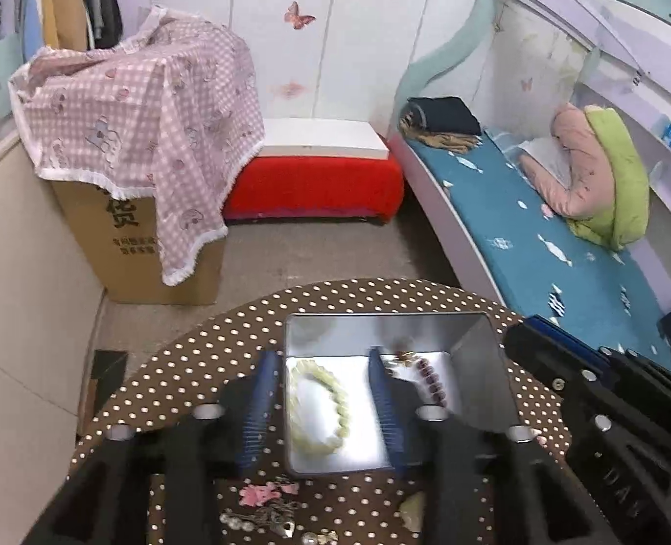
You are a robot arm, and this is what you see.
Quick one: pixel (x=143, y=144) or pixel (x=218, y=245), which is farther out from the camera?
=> pixel (x=218, y=245)
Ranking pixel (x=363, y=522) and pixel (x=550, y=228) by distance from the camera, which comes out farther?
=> pixel (x=550, y=228)
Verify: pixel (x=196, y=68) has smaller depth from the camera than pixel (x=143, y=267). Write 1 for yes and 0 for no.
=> 1
